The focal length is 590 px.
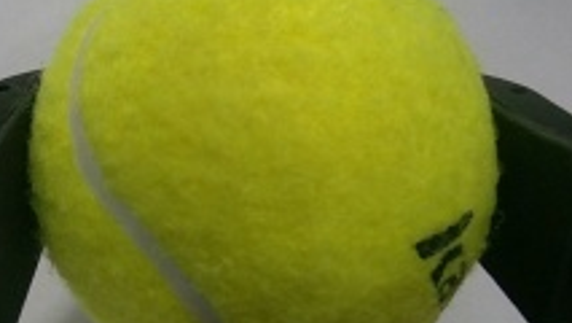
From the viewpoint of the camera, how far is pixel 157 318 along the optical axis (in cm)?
6.2

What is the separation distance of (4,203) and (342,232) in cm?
4.8

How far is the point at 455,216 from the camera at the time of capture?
0.204 feet

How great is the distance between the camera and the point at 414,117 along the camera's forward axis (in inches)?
2.29

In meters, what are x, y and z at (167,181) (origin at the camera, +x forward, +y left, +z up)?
(0.055, 0.011, -0.002)

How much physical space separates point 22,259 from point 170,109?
0.148ft

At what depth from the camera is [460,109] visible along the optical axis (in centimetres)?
6.3

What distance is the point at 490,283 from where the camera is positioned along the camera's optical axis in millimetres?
166

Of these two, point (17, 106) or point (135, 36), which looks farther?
point (17, 106)

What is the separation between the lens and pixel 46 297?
129 millimetres

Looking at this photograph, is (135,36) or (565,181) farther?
(565,181)

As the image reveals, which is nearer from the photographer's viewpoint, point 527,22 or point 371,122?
point 371,122

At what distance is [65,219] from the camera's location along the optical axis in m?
0.062

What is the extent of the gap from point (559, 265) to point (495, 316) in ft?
0.278

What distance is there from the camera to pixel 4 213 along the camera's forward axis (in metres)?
0.075

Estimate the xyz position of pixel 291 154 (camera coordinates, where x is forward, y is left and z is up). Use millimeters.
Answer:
(54, 0, 1)

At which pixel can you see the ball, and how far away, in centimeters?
(264, 154), 5.4 centimeters

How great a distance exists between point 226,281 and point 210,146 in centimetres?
1.4
